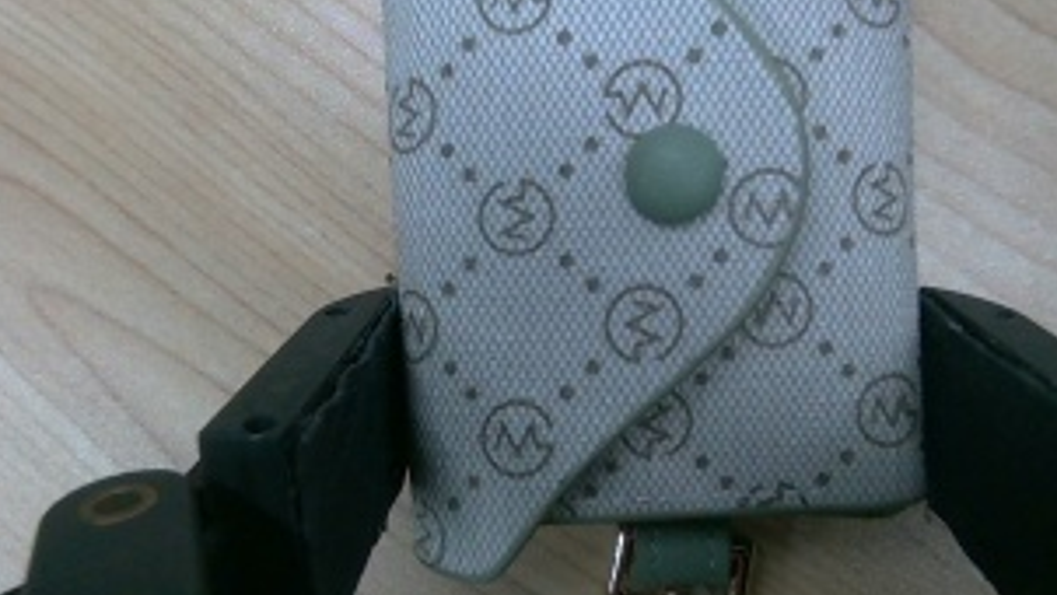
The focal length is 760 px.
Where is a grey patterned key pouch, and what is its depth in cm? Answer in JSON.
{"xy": [649, 15], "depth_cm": 7.1}
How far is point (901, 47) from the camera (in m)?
0.078
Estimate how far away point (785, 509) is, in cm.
8.1
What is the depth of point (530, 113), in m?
0.072
